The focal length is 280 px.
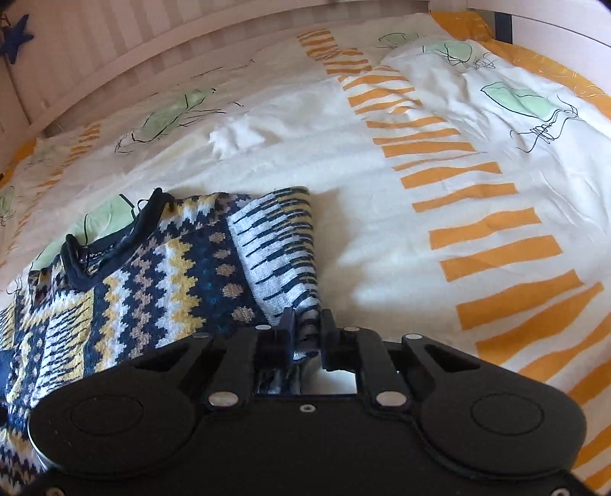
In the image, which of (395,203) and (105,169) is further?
(105,169)

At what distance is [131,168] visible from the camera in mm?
382

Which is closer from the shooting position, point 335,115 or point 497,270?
point 497,270

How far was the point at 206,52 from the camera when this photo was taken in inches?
30.39

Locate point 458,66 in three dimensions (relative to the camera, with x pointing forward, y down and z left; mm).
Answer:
(368, -317, -258)

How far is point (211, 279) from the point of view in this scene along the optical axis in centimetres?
17.4

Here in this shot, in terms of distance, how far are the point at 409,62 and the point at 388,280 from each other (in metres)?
0.416

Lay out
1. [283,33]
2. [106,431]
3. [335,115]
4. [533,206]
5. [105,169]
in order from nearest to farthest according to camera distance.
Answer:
[106,431] → [533,206] → [335,115] → [105,169] → [283,33]

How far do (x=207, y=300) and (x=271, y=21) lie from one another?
988 mm

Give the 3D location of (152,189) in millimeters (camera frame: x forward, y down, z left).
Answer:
(300, -72, 187)

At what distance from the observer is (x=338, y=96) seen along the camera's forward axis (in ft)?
1.120

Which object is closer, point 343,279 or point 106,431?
point 106,431

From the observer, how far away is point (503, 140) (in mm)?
235

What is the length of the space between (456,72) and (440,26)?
437 millimetres

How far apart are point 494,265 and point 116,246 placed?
1.054 ft

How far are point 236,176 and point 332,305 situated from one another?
0.174 meters

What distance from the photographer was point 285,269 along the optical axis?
0.161m

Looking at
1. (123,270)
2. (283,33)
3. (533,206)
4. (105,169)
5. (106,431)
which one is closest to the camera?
(106,431)

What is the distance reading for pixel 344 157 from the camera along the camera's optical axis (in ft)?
0.830

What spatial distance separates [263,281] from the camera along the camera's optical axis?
162 millimetres

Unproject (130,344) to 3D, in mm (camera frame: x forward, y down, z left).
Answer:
(149, 61, 114)

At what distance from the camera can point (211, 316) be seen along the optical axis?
152 mm

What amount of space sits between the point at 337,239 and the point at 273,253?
0.144 ft
